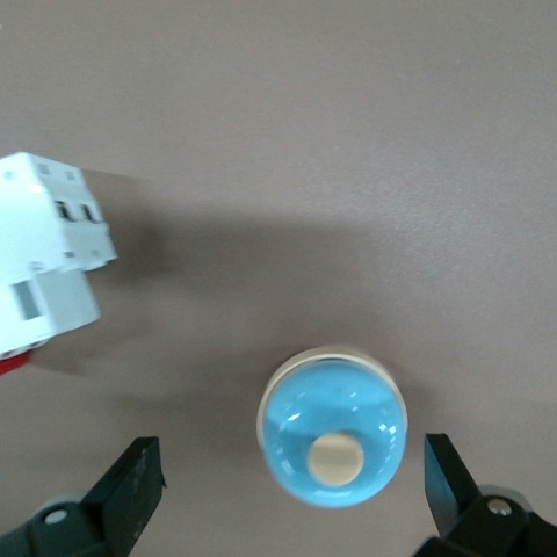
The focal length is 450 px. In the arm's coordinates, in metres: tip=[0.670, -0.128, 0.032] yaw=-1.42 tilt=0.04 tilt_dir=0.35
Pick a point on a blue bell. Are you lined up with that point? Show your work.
Blue bell: pixel (332, 427)
Going straight down, the gripper lands at: (293, 435)
Error right in the image ~ 0.015 m
Error up in the image ~ 0.004 m
Image right, in the arm's axes = (cos(yaw), sin(yaw)) = (cos(-1.42), sin(-1.42)) = (0.150, -0.989)
Image up, in the arm's axes = (-sin(yaw), cos(yaw)) = (0.989, 0.150)
Move = error right * image right + error up * image up = 0.015 * (0.150, -0.989) + 0.004 * (0.989, 0.150) = (0.006, -0.014) m
New position = tip + move = (0.670, -0.128) + (0.006, -0.014) = (0.676, -0.142) m
Distance to move = sqrt(0.006**2 + (-0.014)**2) = 0.015 m
Lined up (within 0.02 m)? 0.015 < 0.02, so yes
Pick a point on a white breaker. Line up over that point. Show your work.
White breaker: pixel (20, 267)
Going straight down, the gripper lands at: (293, 435)
Error right in the image ~ -0.098 m
Error up in the image ~ 0.066 m
Image right, in the arm's axes = (cos(yaw), sin(yaw)) = (cos(-1.42), sin(-1.42)) = (0.150, -0.989)
Image up, in the arm's axes = (-sin(yaw), cos(yaw)) = (0.989, 0.150)
Move = error right * image right + error up * image up = -0.098 * (0.150, -0.989) + 0.066 * (0.989, 0.150) = (0.051, 0.107) m
New position = tip + move = (0.670, -0.128) + (0.051, 0.107) = (0.721, -0.021) m
Distance to move = sqrt(0.051**2 + 0.107**2) = 0.119 m
Already lined up (within 0.02 m)? 0.119 >= 0.02, so no
